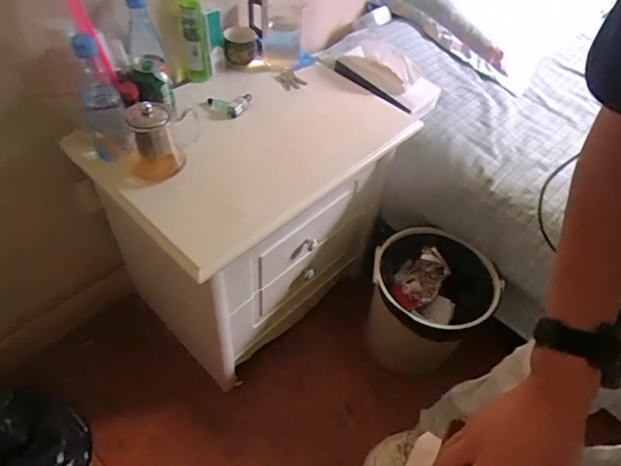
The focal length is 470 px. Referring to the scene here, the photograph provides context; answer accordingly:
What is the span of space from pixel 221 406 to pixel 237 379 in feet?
0.213

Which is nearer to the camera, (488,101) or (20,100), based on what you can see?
(20,100)

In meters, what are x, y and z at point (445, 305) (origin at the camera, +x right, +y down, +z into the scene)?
(0.293, 0.157, 1.014)

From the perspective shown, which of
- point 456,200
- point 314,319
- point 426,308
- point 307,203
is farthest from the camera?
point 314,319

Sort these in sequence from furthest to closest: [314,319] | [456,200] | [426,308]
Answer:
[314,319], [426,308], [456,200]

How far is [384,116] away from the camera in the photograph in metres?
0.919

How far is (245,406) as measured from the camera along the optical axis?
1.044 meters

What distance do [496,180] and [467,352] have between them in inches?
16.20

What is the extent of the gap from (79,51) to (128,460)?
766 millimetres

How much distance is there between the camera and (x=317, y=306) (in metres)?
1.137

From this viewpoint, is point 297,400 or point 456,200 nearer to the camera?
point 456,200

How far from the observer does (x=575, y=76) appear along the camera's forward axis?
112.9 cm

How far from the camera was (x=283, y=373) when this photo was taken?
108.6 cm

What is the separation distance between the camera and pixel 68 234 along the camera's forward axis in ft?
3.511

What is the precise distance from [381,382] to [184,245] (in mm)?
623

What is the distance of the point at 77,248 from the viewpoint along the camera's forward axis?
111.3 centimetres

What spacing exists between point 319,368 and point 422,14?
0.888m

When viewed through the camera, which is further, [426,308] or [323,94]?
[426,308]

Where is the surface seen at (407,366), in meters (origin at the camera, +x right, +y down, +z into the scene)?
(0.226, 0.310, 1.085)

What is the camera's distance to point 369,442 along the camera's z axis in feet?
3.277

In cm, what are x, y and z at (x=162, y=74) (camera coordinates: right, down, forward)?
(-24.1, -25.9, 76.1)

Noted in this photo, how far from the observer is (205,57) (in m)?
0.928

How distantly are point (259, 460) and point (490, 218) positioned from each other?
0.682 meters
